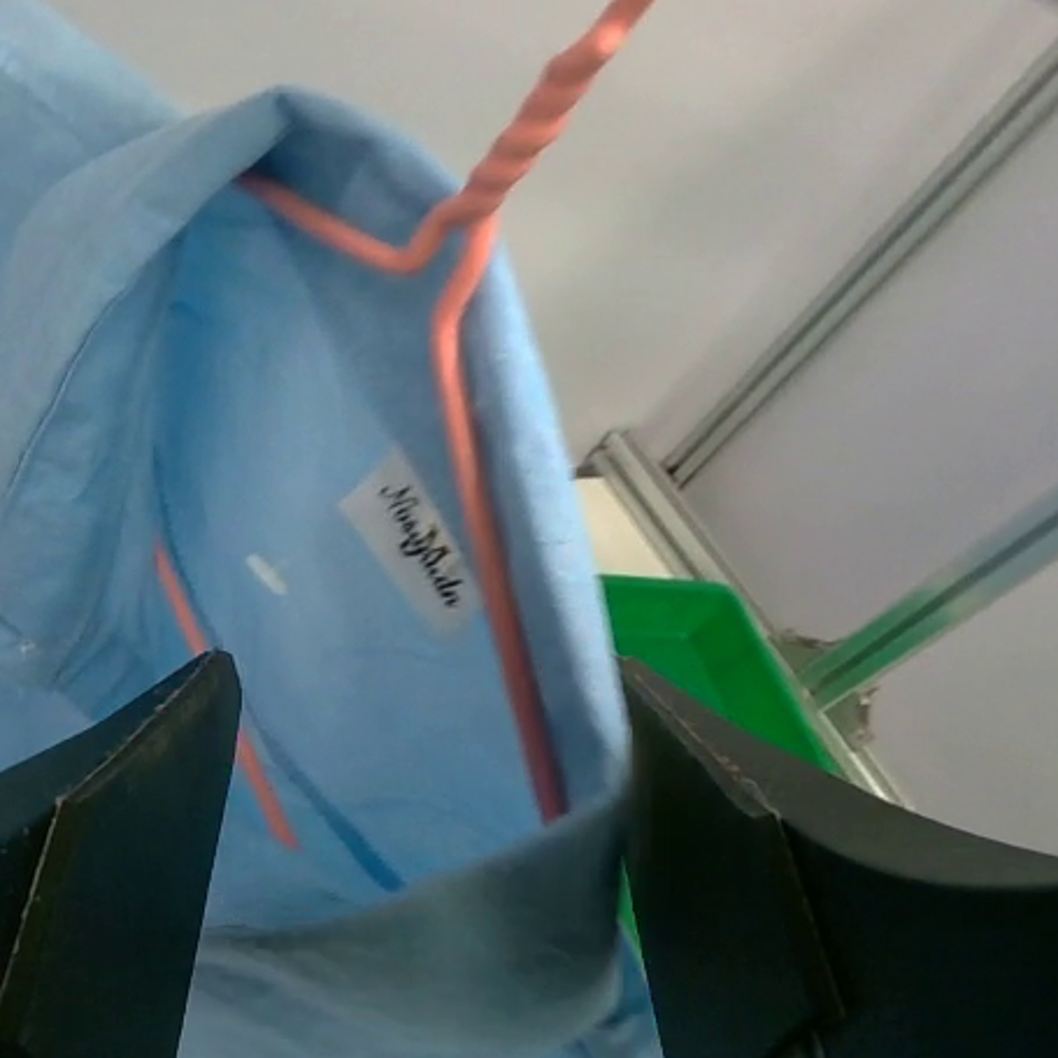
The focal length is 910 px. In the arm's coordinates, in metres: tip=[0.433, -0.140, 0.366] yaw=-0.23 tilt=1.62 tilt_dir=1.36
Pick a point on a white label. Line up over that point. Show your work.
White label: pixel (424, 542)
Spot straight below the gripper: (419, 684)
Offset right in the image ≈ -0.008 m
Offset up in the image ≈ 0.012 m
Image right, in the arm's axes = (cos(yaw), sin(yaw)) = (cos(-0.23), sin(-0.23)) = (0.974, -0.228)
Image up, in the arm's axes = (-sin(yaw), cos(yaw)) = (0.228, 0.974)
Move = offset right × image right + offset up × image up = -0.008 × (0.974, -0.228) + 0.012 × (0.228, 0.974) = (-0.005, 0.014) m
Target = tip + move = (0.433, -0.140) + (-0.005, 0.014) = (0.428, -0.126) m
Length of the move = √((-0.005)² + 0.014²) = 0.015 m
Lined up before moving (within 0.02 m)? 0.015 < 0.02, so yes
